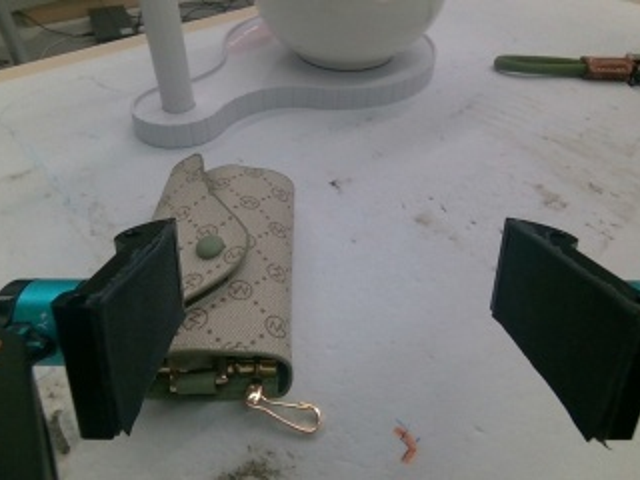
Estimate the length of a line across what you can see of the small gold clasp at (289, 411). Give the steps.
Physical size ~ 2.6 cm
Opposite edges: (247, 395), (320, 423)
Size in pixels = sqrt((320 - 247)**2 + (423 - 395)**2) = 78 px
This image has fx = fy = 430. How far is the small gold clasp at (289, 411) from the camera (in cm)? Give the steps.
Distance = focal length * physical size / size in pixels = 430 * 2.6 / 78 = 14.3 cm
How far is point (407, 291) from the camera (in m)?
0.185
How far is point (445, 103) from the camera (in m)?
0.319
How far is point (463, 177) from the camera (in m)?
0.248
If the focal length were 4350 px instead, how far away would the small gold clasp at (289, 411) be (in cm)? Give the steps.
Distance = focal length * physical size / size in pixels = 4350 * 2.6 / 78 = 145.0 cm
